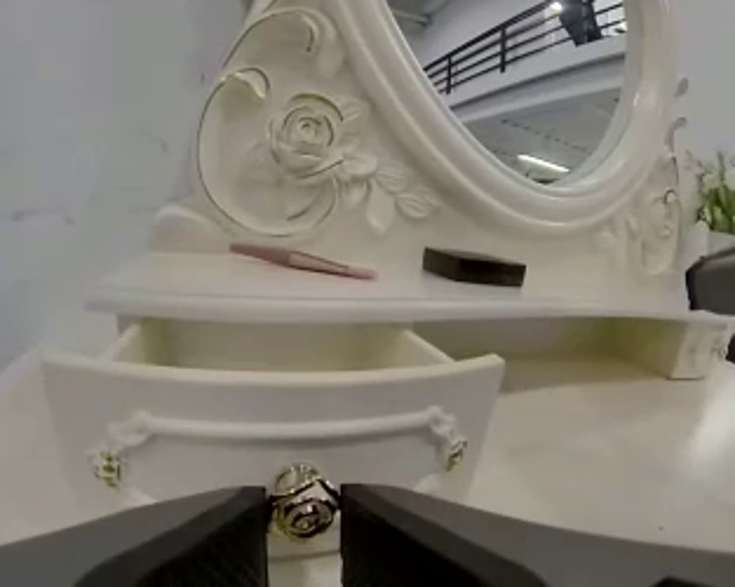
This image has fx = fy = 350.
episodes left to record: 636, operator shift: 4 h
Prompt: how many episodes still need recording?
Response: 636 episodes

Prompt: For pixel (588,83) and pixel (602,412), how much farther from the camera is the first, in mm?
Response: around 2941 mm

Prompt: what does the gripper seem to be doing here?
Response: opening or closing a drawer by its knob

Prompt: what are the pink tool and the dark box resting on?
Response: a raised shelf on a white vanity table

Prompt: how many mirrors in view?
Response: one

